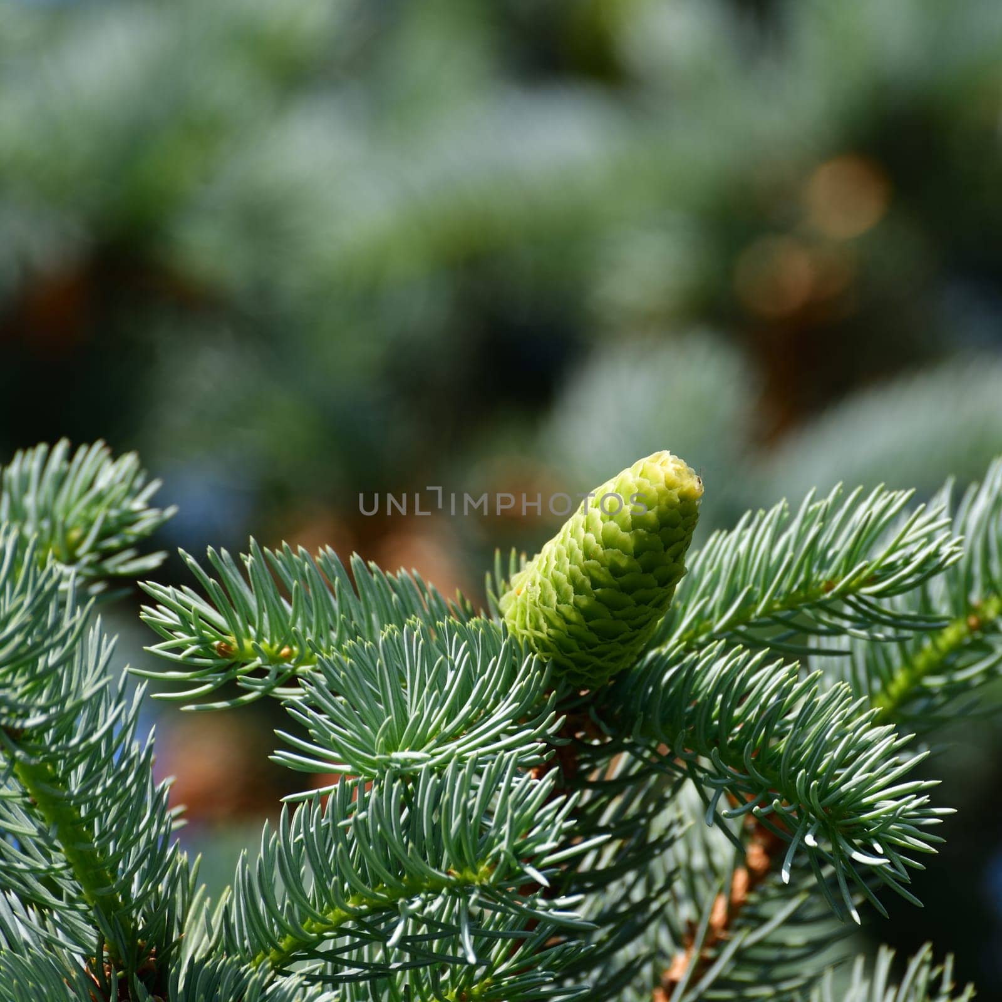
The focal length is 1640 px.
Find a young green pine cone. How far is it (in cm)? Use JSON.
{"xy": [609, 572], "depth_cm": 34.5}
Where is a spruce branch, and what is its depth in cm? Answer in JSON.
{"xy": [405, 872], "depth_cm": 32.7}
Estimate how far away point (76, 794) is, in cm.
33.3
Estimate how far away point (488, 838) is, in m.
0.320
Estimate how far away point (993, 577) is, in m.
0.411
